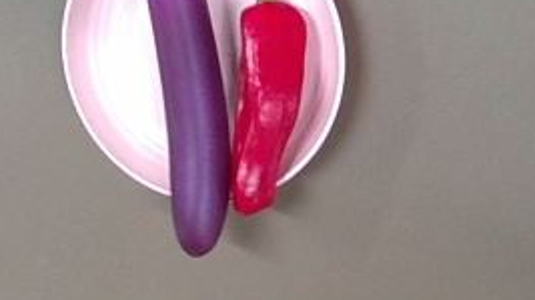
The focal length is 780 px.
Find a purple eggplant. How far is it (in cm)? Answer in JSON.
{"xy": [191, 77], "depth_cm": 48.1}
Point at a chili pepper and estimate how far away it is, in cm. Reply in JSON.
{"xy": [271, 63], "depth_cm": 47.3}
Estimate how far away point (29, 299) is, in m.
0.630
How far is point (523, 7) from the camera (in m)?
0.462
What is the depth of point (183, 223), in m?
0.497
